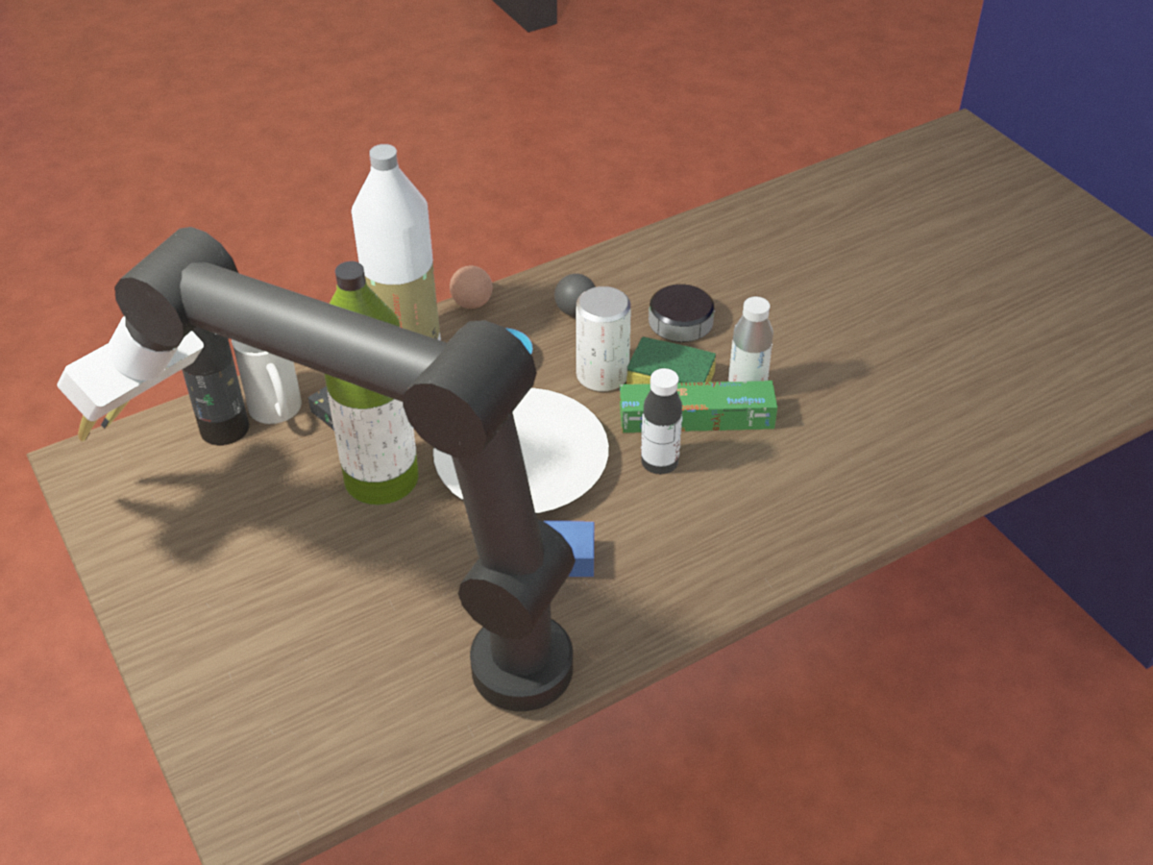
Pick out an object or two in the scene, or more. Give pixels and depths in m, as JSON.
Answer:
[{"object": "mug", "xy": [267, 384], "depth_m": 1.643}, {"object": "bottle", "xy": [661, 424], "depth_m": 1.567}]

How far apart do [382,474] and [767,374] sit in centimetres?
49.0

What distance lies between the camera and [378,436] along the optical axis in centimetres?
151.7

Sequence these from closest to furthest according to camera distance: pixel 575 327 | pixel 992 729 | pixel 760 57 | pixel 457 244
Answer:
1. pixel 575 327
2. pixel 992 729
3. pixel 457 244
4. pixel 760 57

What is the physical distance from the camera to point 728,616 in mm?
1480

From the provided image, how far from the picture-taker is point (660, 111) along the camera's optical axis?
11.508 feet

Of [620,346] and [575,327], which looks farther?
[575,327]

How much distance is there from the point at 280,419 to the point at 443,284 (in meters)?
1.371

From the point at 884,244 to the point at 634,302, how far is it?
1.237 ft

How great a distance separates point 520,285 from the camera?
1875 millimetres

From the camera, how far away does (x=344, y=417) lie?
1.501 metres

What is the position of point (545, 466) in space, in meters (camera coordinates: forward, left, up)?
(1.631, 0.037, -0.040)

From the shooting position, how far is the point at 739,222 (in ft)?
6.476

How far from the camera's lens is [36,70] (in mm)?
3656

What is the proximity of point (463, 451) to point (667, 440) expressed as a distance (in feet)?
1.563

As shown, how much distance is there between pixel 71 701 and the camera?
226.3 centimetres

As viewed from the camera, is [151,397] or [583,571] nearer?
[583,571]

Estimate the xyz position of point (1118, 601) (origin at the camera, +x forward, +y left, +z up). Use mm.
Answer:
(2298, -907, -282)
